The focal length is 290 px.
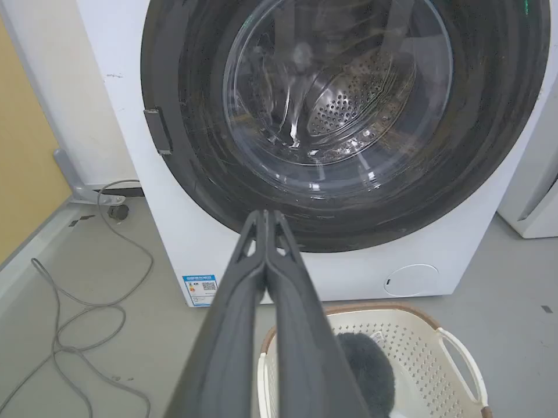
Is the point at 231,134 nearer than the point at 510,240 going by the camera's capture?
Yes

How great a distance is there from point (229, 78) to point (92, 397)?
648 millimetres

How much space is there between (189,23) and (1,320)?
88.8 centimetres

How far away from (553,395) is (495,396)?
108 millimetres

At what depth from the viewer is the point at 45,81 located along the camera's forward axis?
2.685 feet

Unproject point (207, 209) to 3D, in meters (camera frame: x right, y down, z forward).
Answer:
(-0.112, 0.001, 0.438)

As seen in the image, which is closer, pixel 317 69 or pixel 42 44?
pixel 317 69

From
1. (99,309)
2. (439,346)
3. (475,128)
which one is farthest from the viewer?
(99,309)

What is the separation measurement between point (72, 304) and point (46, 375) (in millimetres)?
184

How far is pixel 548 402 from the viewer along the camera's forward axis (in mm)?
487

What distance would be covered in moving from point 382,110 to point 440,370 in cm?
41.8

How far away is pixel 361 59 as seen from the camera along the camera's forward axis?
391mm

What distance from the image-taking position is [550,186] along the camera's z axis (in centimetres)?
70.0

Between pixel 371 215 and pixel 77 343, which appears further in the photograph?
pixel 77 343

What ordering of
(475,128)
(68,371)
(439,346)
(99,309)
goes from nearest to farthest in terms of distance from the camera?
(475,128) < (439,346) < (68,371) < (99,309)

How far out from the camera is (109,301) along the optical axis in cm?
72.1

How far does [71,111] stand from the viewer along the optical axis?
0.880 m

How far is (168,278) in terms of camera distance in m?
0.768

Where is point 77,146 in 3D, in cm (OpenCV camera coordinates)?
(-70.8, -22.1, 95.9)

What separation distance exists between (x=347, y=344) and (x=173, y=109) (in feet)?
1.436

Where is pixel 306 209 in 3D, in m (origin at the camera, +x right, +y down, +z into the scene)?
(0.043, 0.002, 0.455)

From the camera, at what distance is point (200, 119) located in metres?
0.374

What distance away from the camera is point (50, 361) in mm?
600
